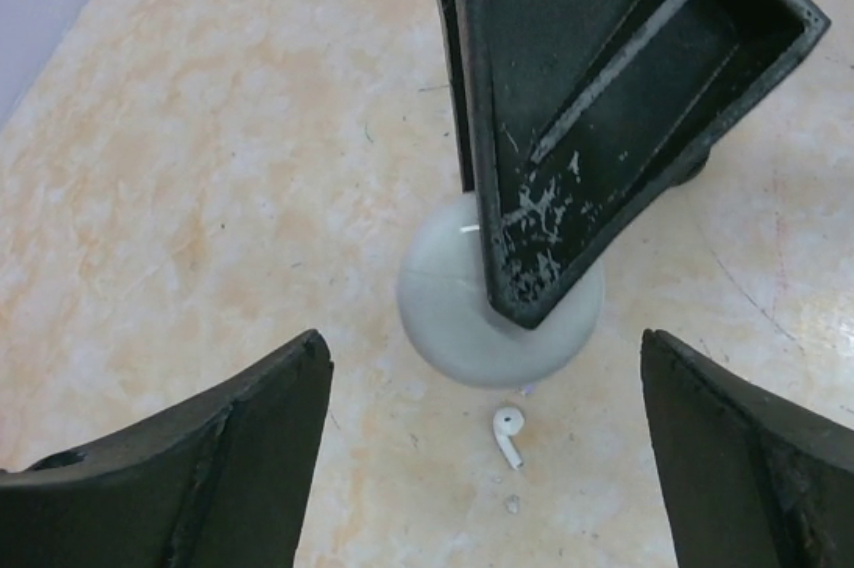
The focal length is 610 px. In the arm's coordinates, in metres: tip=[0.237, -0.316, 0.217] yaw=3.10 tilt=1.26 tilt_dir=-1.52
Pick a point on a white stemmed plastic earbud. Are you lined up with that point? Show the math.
White stemmed plastic earbud: pixel (508, 423)
Going straight down, the gripper lands at: (486, 347)
Error right in the picture ≈ -0.044 m (as if seen from straight overhead; perspective puts the point's pixel right of the landing spot)
Error up in the picture ≈ 0.006 m (as if seen from straight overhead; perspective puts the point's pixel below the landing spot)
Picture right, in the arm's axes = (cos(yaw), sin(yaw)) = (cos(3.10), sin(3.10)) = (-0.999, 0.042)
Picture up, in the arm's axes = (-sin(yaw), cos(yaw)) = (-0.042, -0.999)
Move = error right · picture right + error up · picture up = -0.044 · (-0.999, 0.042) + 0.006 · (-0.042, -0.999) = (0.044, -0.008) m
New position = tip + move = (0.237, -0.316) + (0.044, -0.008) = (0.281, -0.324) m
Distance to move = √(0.044² + (-0.008)²) = 0.045 m
Lined up (within 0.02 m)? 0.045 ≥ 0.02, so no
